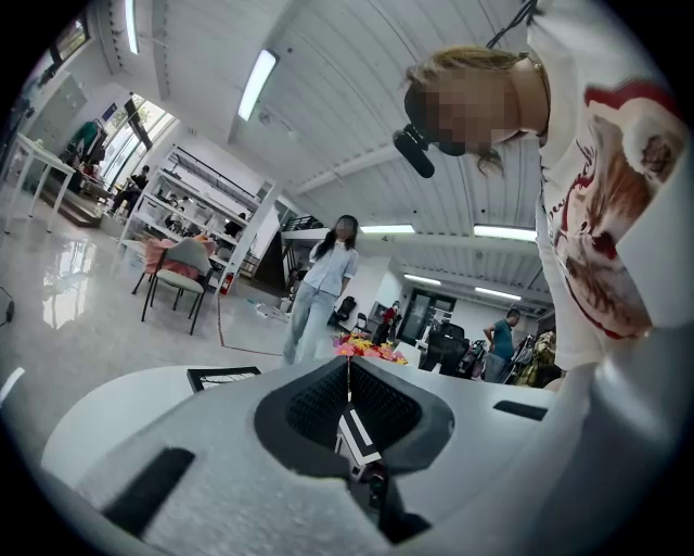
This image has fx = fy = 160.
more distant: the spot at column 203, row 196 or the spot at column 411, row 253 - the spot at column 411, row 253
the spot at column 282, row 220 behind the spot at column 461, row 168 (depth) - 24.0 feet
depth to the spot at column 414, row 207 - 9.0 feet
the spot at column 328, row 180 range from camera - 9.2 feet
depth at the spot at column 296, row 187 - 11.6 feet
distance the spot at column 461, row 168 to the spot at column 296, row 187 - 11.1 feet
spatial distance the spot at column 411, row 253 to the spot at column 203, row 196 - 16.4 feet
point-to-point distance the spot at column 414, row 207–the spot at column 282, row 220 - 26.8 feet
